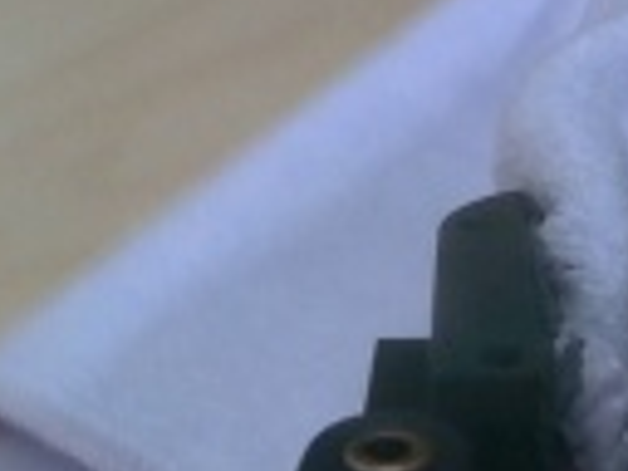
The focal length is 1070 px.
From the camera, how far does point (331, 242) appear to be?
251 millimetres

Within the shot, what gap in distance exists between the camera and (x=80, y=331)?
0.223m

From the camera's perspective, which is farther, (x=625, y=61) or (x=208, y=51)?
(x=208, y=51)

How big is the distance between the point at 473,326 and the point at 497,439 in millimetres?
11

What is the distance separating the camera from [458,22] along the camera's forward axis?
310mm

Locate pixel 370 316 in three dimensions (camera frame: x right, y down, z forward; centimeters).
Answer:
(1.3, 1.8, 23.8)

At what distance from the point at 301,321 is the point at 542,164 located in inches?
4.64

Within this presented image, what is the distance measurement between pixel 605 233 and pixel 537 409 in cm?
3.6

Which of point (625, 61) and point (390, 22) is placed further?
point (390, 22)

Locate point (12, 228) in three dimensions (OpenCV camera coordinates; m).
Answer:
(-0.068, -0.002, 0.259)

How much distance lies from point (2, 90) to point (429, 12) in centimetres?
12.2

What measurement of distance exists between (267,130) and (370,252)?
5.5cm

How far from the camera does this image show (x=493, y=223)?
0.110 metres

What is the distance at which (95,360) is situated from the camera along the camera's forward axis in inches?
8.61

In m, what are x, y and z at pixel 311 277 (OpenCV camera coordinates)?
(0.000, 0.009, 0.243)

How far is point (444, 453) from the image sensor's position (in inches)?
2.73

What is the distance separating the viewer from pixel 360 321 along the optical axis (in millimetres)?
237

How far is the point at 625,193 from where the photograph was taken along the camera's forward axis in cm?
11.6

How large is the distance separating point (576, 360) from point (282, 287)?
0.488 ft

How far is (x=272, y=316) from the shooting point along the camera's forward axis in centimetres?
23.4
